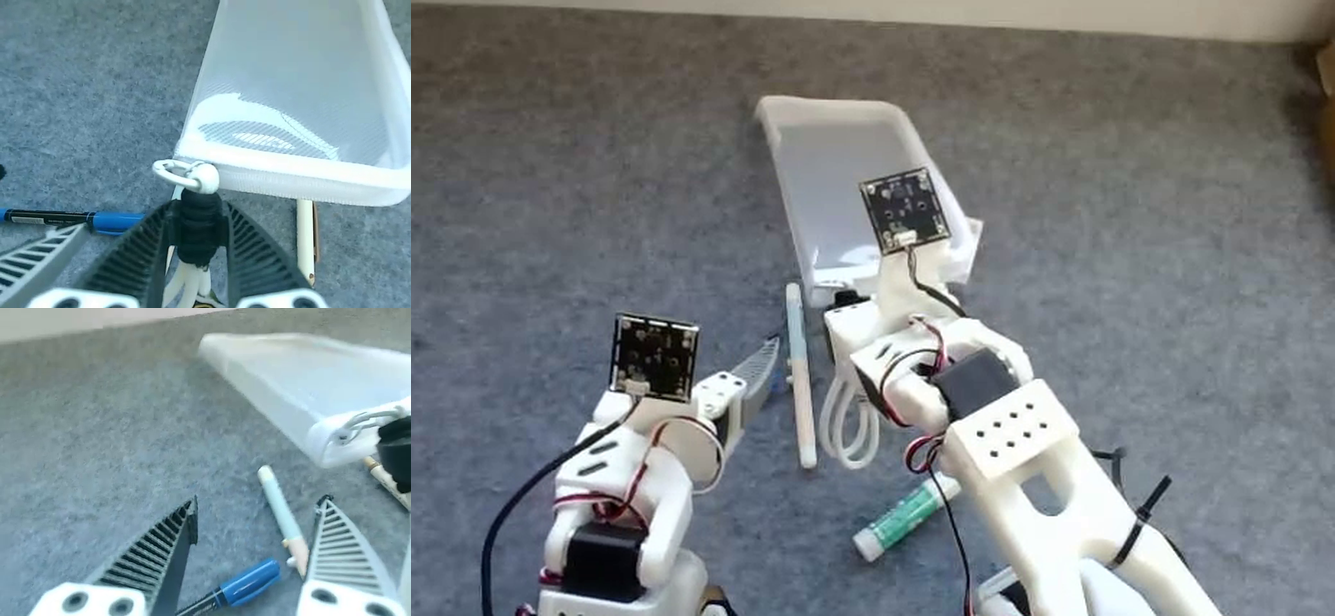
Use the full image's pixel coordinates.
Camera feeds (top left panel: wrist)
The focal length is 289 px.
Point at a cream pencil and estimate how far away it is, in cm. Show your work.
Pixel: (305, 241)
Endpoints: (296, 242), (318, 242)
Size in the image = 318 - 296 = 22 px
True size ≈ 1.5 cm
Depth = focal length * true size / size in the image = 289 * 1.5 / 22 = 19.7 cm
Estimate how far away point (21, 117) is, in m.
0.264
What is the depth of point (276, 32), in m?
0.211
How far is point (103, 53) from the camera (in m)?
0.273
